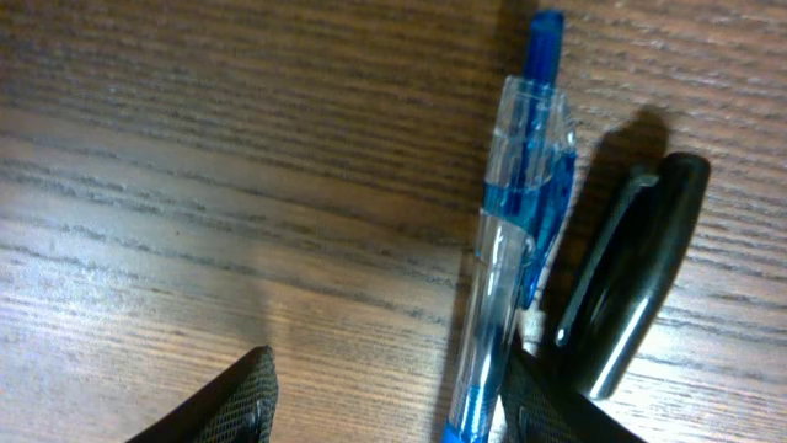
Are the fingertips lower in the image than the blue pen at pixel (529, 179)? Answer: yes
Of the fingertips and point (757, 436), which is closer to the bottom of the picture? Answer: point (757, 436)
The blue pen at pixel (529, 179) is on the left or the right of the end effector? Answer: right
